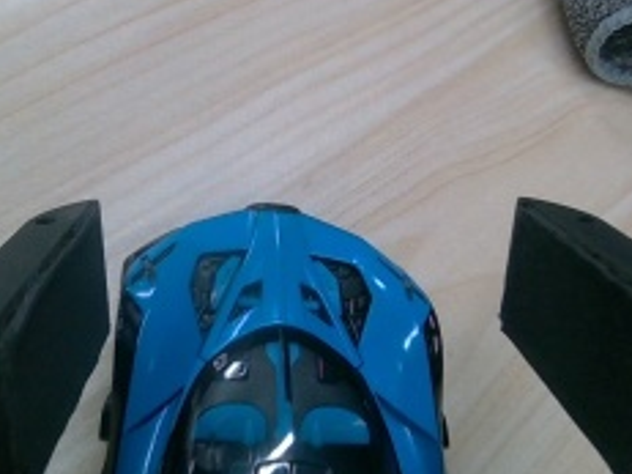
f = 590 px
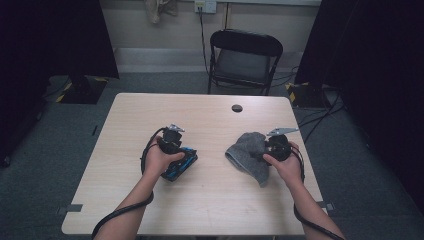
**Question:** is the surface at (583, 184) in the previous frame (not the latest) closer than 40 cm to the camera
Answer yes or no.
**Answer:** Yes

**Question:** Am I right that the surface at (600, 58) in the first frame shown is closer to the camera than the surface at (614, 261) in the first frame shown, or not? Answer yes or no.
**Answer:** No

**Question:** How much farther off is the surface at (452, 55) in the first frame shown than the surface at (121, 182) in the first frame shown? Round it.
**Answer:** 5 cm

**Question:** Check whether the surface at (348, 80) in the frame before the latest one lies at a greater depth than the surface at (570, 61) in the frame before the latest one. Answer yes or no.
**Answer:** No

